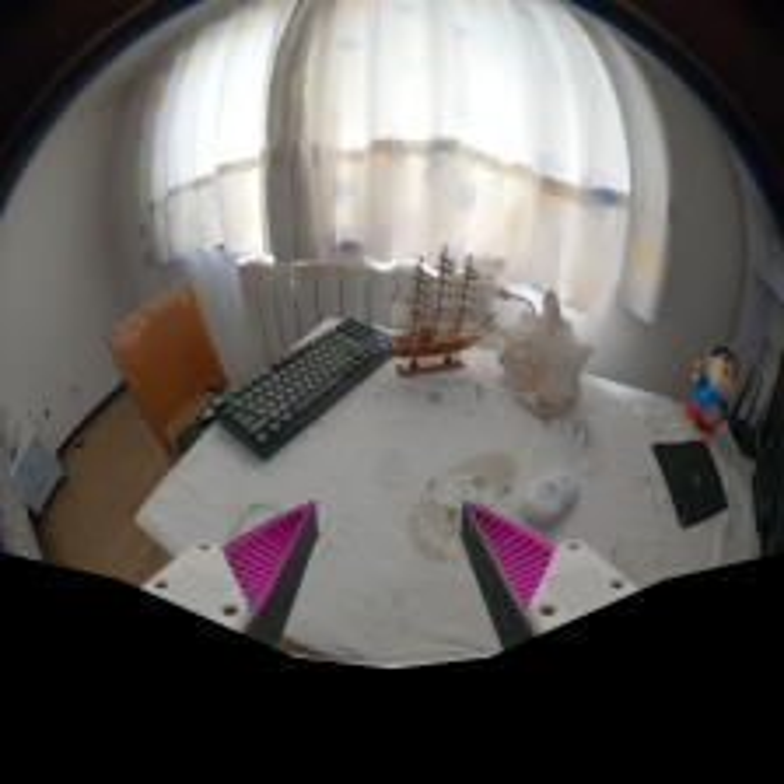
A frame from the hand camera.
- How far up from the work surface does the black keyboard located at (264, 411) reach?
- 47 mm
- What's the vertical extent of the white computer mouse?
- 22 mm
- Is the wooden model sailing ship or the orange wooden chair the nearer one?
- The wooden model sailing ship
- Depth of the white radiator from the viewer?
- 959 mm
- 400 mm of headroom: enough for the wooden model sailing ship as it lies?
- Yes
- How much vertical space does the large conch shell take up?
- 150 mm
